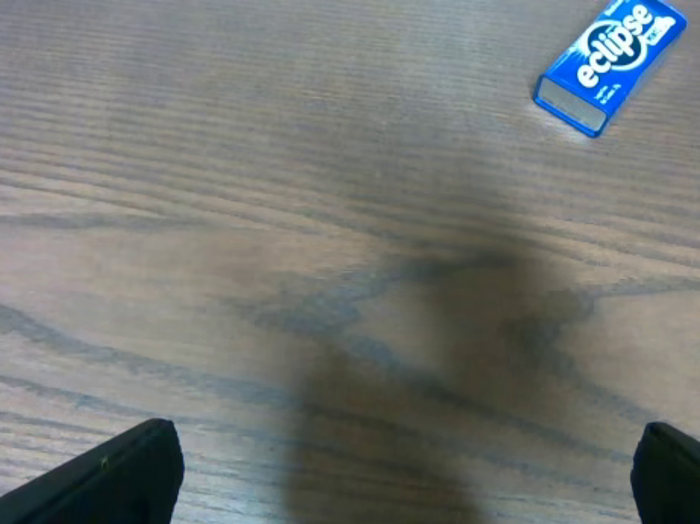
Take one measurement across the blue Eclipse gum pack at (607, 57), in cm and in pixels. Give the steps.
True span ≈ 3.6 cm
Opposite edges: (580, 36), (638, 82)
Span in the image = √((638 − 580)² + (82 − 36)²) = 74 px
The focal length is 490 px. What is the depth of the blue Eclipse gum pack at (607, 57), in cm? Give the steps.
Distance from the camera = focal length × true span / span in the image = 490 × 3.6 / 74 = 23.8 cm
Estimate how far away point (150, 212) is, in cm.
22.7
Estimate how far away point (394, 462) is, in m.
0.187
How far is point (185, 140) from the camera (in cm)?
24.1
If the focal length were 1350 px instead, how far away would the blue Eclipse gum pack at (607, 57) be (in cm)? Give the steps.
Distance from the camera = focal length × true span / span in the image = 1350 × 3.6 / 74 = 65.7 cm
